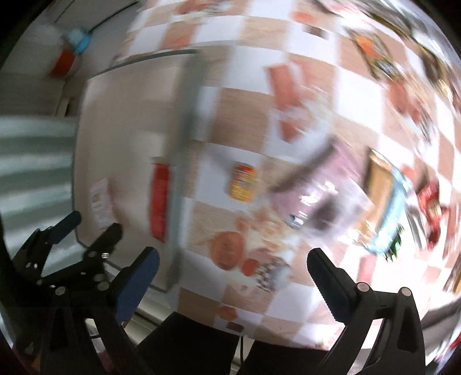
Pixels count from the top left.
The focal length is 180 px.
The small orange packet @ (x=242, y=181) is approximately 21 millimetres in width.
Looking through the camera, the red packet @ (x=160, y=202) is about 171 millimetres away.
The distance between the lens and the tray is 157 millimetres.
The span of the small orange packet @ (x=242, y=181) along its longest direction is 31 millimetres.
